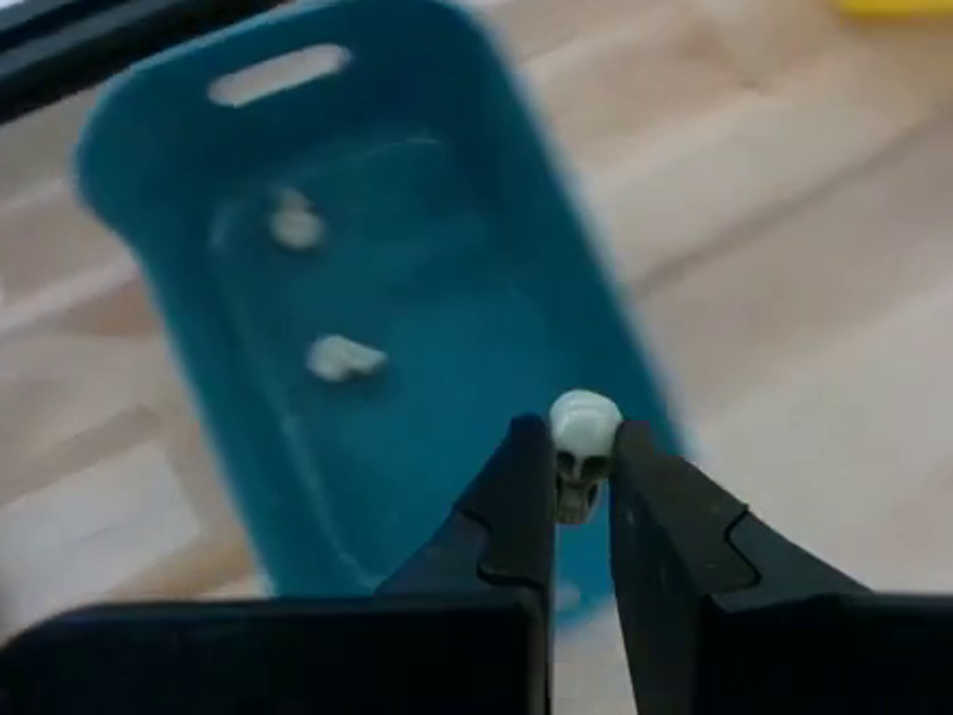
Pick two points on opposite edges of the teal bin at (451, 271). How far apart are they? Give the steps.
True span: about 10.4 cm
Edges: (179, 363), (564, 184)
Span in the image = sqrt((564 - 179)^2 + (363 - 184)^2) = 425 px
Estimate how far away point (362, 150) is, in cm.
21.6
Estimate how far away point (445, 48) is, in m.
0.18
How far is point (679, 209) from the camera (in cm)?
23.1
